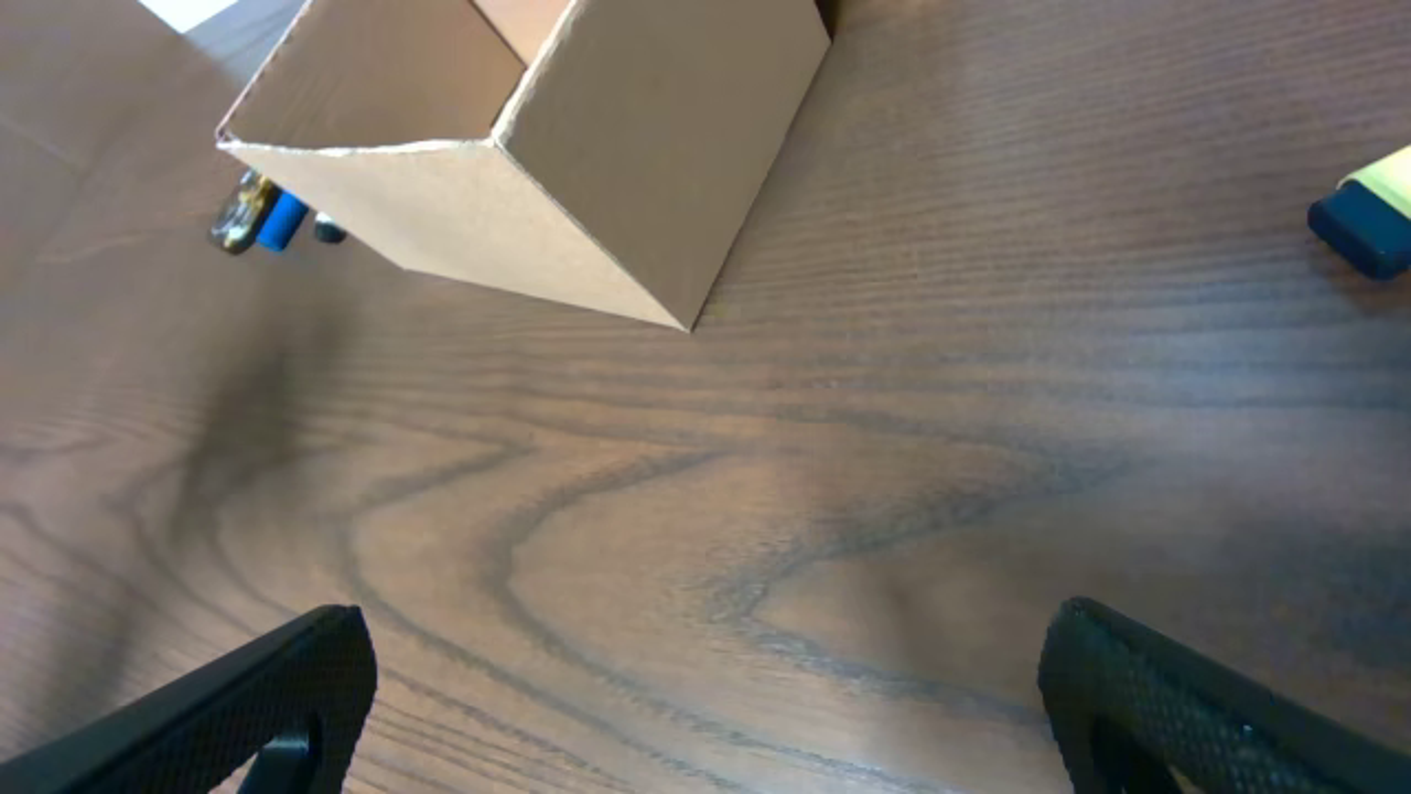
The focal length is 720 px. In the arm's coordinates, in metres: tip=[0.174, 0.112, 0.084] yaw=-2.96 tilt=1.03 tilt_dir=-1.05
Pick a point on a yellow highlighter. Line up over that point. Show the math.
Yellow highlighter: pixel (1359, 219)
Where the gripper would land: (900, 717)
Gap right in the image ≈ 0.117 m
Gap up in the image ≈ 0.094 m
Image right, in the arm's axes = (cos(yaw), sin(yaw)) = (cos(-2.96), sin(-2.96)) = (-0.984, -0.181)
Image up, in the arm's axes = (-sin(yaw), cos(yaw)) = (0.181, -0.984)
Move = gap right × image right + gap up × image up = 0.117 × (-0.984, -0.181) + 0.094 × (0.181, -0.984) = (-0.098, -0.114) m
Target = tip + move = (0.174, 0.112) + (-0.098, -0.114) = (0.076, -0.002) m
Distance to move = √((-0.098)² + (-0.114)²) = 0.150 m
Lined up to begin with (within 0.02 m)? 0.150 ≥ 0.02, so no
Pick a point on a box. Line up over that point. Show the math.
Box: pixel (532, 140)
Where the gripper would land: (900, 717)
Gap right in the image ≈ -0.052 m
Gap up in the image ≈ 0.132 m
Image right, in the arm's axes = (cos(yaw), sin(yaw)) = (cos(-2.96), sin(-2.96)) = (-0.984, -0.181)
Image up, in the arm's axes = (-sin(yaw), cos(yaw)) = (0.181, -0.984)
Move = gap right × image right + gap up × image up = -0.052 × (-0.984, -0.181) + 0.132 × (0.181, -0.984) = (0.075, -0.120) m
Target = tip + move = (0.174, 0.112) + (0.075, -0.120) = (0.249, -0.008) m
Distance to move = √(0.075² + (-0.120)²) = 0.142 m
Lined up to begin with (within 0.02 m)? 0.142 ≥ 0.02, so no
